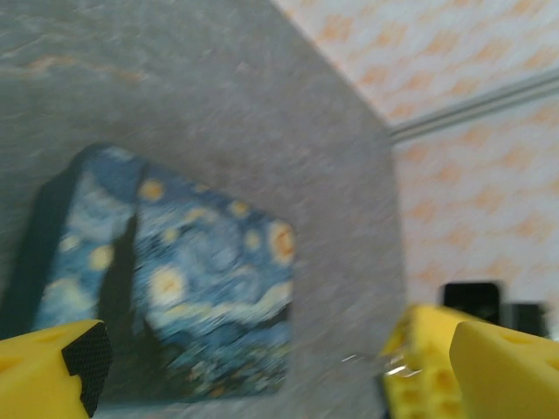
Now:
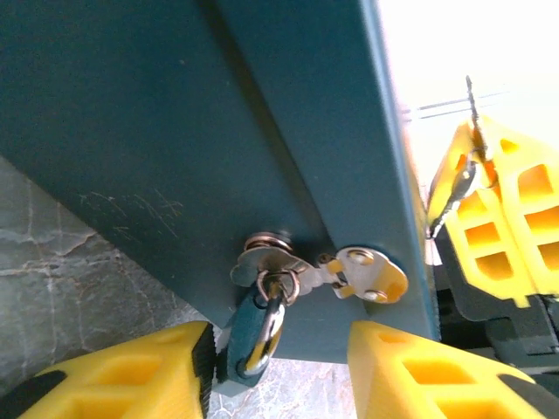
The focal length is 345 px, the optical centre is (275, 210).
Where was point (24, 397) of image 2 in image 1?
on the gripper
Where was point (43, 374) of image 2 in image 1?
on the gripper
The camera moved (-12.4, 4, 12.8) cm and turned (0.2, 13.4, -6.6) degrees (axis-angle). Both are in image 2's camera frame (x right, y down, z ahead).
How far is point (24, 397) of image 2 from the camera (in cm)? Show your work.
Match in image 1: it moves with the camera, so can't triangulate
Depth by eye ~ 5.7 cm
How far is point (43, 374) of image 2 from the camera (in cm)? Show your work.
Match in image 1: it moves with the camera, so can't triangulate
Depth by eye ~ 6.3 cm
